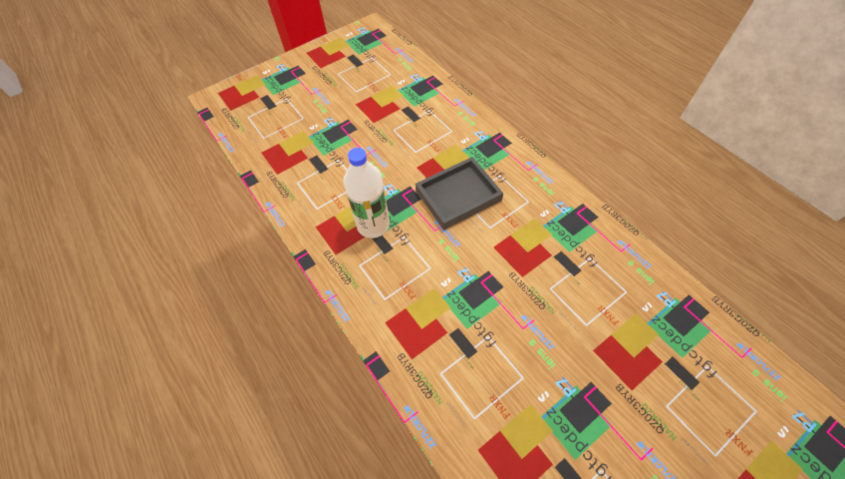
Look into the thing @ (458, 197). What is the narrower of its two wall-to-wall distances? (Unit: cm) 10.0
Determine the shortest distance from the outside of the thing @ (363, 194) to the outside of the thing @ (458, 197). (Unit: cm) 8.3
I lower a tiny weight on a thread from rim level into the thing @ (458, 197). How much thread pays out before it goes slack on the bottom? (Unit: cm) 1.8
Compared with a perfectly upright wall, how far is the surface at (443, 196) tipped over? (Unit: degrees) 90
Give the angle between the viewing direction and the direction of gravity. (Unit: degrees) 31
